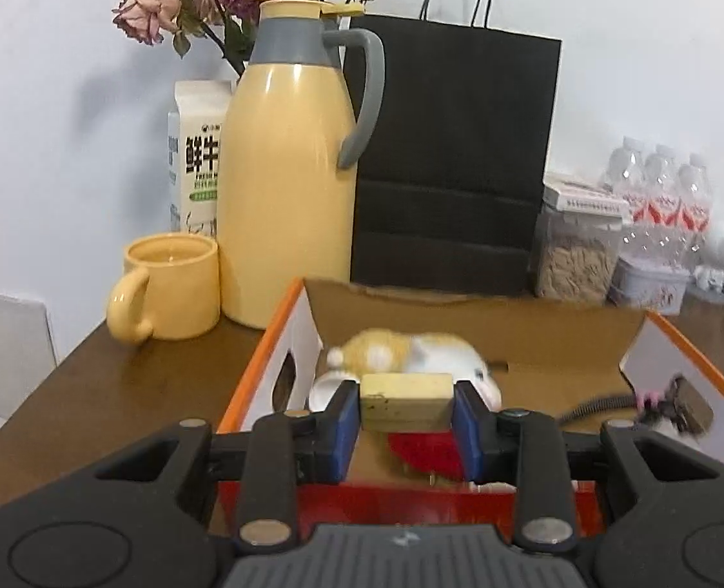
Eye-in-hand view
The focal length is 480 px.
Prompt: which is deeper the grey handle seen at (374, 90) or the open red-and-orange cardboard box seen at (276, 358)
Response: I think the grey handle.

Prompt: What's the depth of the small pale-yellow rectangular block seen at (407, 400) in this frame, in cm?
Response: Maybe 14.7 centimetres.

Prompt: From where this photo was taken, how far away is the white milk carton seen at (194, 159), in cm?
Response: Depth: 48.6 centimetres.

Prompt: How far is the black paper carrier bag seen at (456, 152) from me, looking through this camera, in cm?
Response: Approximately 53.6 centimetres.

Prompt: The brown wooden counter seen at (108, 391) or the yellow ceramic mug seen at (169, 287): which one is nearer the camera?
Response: The brown wooden counter, by the look of it.

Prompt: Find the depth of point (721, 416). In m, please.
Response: Estimated at 0.266 metres.

